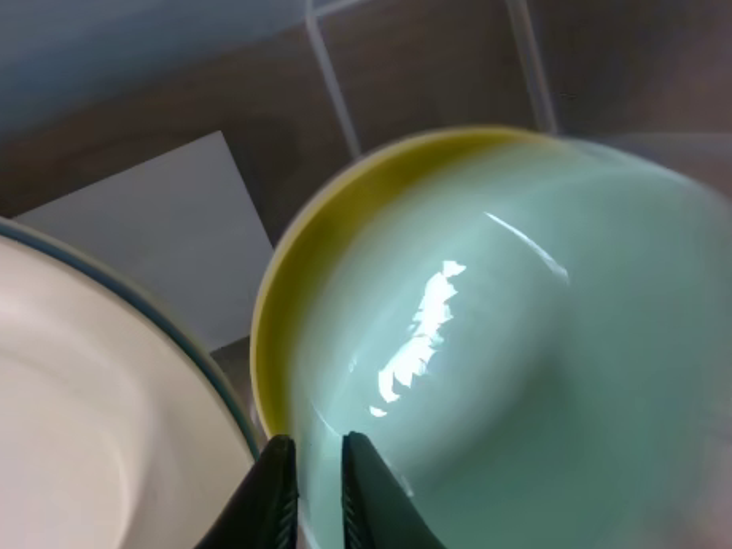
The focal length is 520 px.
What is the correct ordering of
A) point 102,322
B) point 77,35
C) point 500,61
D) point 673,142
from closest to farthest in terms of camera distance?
point 102,322 < point 77,35 < point 500,61 < point 673,142

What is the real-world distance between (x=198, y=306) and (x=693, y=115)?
20.8 centimetres

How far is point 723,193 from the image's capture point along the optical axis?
0.227m

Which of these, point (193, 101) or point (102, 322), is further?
point (193, 101)

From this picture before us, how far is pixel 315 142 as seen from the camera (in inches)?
7.17

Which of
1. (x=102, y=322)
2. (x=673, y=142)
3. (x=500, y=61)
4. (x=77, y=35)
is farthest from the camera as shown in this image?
(x=673, y=142)

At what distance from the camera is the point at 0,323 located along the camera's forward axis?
14.3 cm

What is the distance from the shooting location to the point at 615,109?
207mm

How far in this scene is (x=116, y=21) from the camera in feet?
0.524

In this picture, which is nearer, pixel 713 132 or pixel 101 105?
pixel 101 105

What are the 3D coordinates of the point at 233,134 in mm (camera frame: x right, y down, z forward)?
(-46, -48, 175)

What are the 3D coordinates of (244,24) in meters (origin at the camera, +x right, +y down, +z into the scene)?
(-0.041, -0.083, 0.169)

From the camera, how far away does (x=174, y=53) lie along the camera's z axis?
0.166m

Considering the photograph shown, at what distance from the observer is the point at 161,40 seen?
164mm

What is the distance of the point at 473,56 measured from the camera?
0.620 ft

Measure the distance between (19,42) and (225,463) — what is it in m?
0.146

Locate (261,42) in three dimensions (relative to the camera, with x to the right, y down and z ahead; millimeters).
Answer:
(-35, -78, 171)

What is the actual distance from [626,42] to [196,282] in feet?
0.604

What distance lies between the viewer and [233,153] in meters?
0.176

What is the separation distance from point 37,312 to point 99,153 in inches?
2.31

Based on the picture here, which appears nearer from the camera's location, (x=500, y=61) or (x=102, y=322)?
(x=102, y=322)

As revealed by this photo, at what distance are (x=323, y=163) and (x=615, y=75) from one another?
11.7 cm

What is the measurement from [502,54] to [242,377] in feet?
0.501
